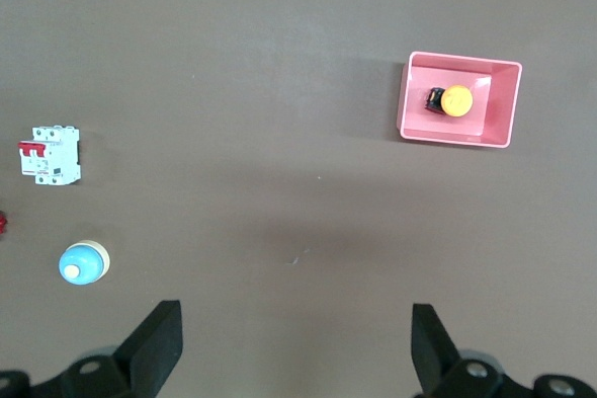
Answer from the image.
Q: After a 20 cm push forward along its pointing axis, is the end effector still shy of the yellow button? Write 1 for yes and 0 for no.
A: 1
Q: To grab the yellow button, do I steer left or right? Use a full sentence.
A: To bring the tool in line with the yellow button, nudge it right.
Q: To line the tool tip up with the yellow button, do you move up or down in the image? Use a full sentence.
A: To be aimed dead at the yellow button, I should move in my camera view up.
